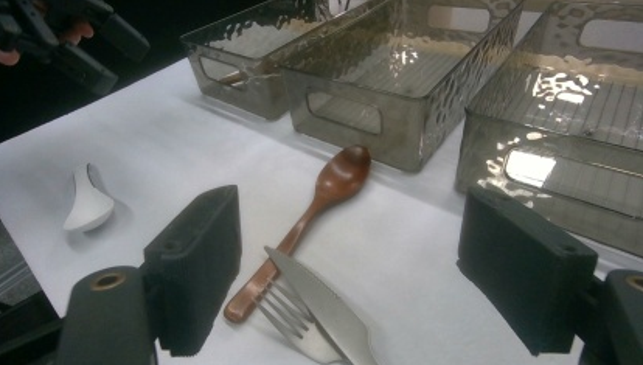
straight-line distance the point at 533,238 to the point at 269,298 (mm)	192
viewer distance to the point at 586,67 (mm)	383
the point at 269,298 distance from viewpoint (mm)	230
the point at 533,238 z-depth (mm)	69
the point at 128,215 depth (from camera) (mm)	312
